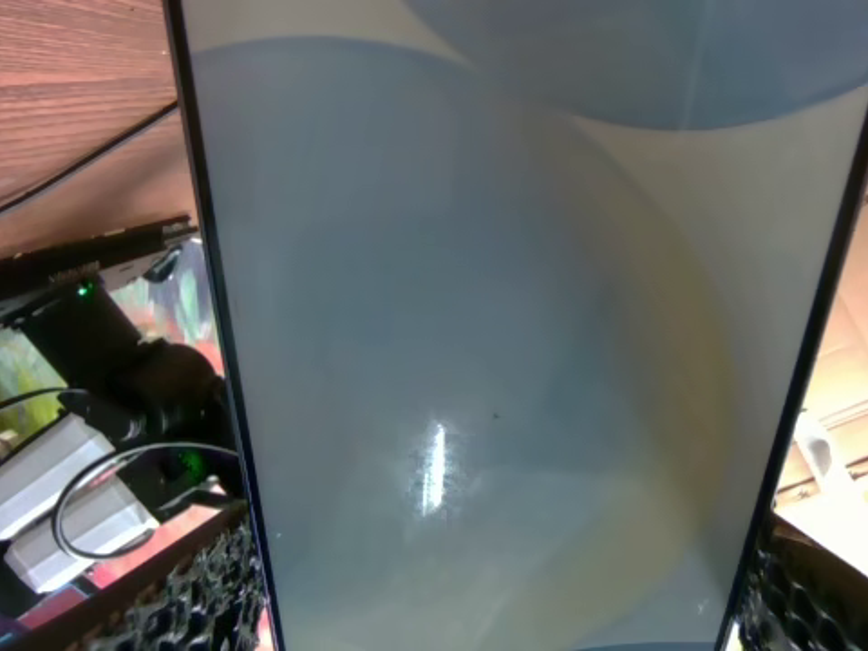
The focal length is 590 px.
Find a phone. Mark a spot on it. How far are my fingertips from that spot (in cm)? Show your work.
Where the fingertips would meet: at (506, 534), depth ≈ 9.5 cm
Phone: at (532, 187), depth ≈ 6.8 cm
Ahead = object depth − fingertip depth = 6.8 − 9.5 = -2.7 cm
Right of the fingertips ≈ 0.3 cm
Down from the fingertips ≈ -5.0 cm
Straight-line distance = √(ahead² + right² + down²) = √((-2.7)² + 0.3² + (-5.0)²) = 5.7 cm
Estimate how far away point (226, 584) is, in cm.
7.9
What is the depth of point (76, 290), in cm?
43.2
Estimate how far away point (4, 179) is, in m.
0.314
